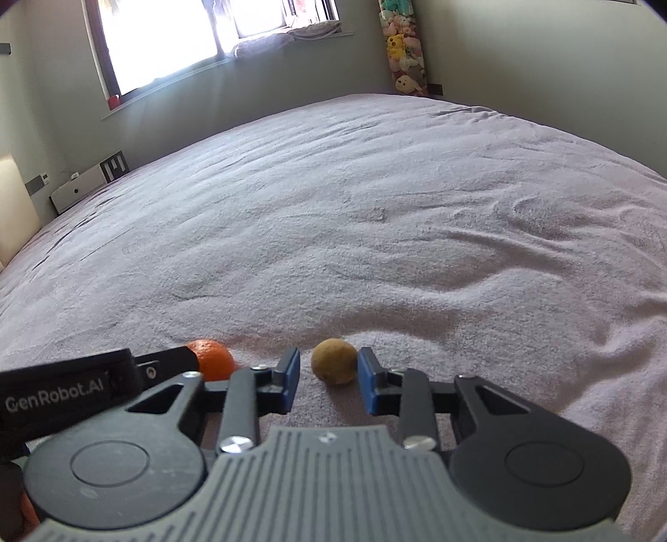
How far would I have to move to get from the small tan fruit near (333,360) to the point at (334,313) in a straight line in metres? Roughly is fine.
0.06
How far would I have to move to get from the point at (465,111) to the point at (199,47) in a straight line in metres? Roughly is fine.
1.95
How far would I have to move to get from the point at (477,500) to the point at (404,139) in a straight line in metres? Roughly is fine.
0.59
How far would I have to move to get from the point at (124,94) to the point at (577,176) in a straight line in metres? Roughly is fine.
2.46
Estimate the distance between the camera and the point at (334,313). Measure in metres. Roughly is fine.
0.22
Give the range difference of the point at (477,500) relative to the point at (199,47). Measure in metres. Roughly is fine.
-1.55
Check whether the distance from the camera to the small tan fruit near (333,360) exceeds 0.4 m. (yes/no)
No
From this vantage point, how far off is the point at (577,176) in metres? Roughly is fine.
0.31
